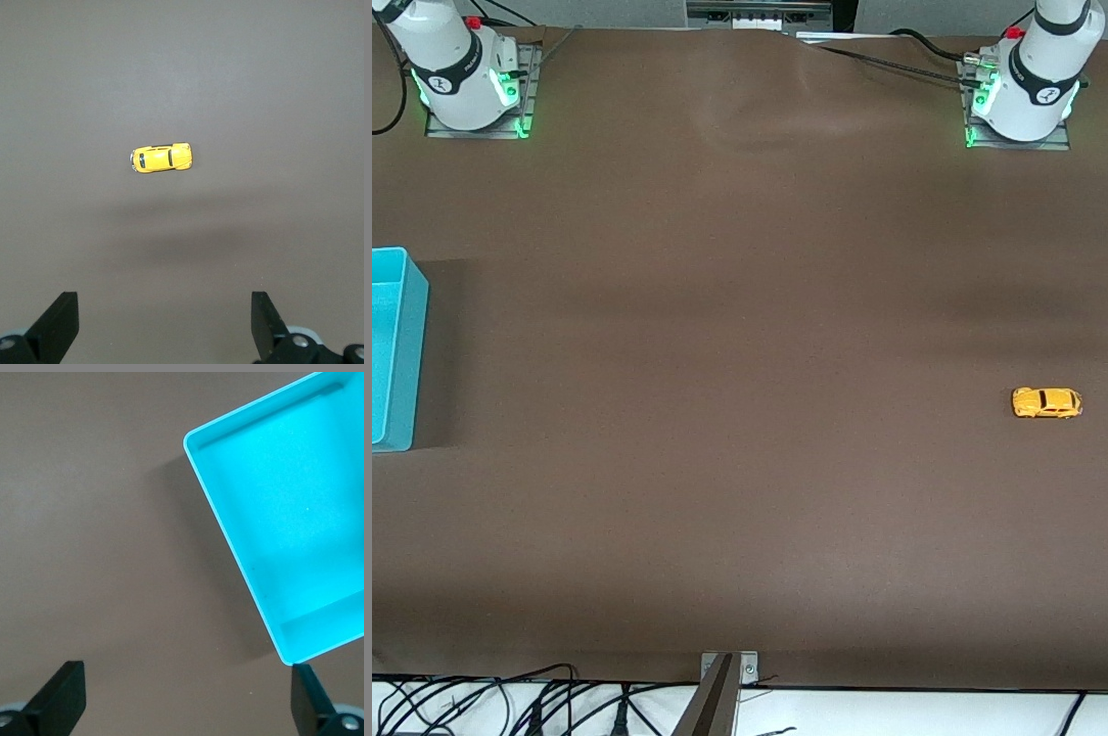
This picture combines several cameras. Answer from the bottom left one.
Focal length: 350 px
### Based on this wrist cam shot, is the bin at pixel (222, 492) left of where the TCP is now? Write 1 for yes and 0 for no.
0

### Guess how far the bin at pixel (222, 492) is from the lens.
50.9 cm

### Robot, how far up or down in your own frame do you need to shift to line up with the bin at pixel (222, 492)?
9.1 cm up

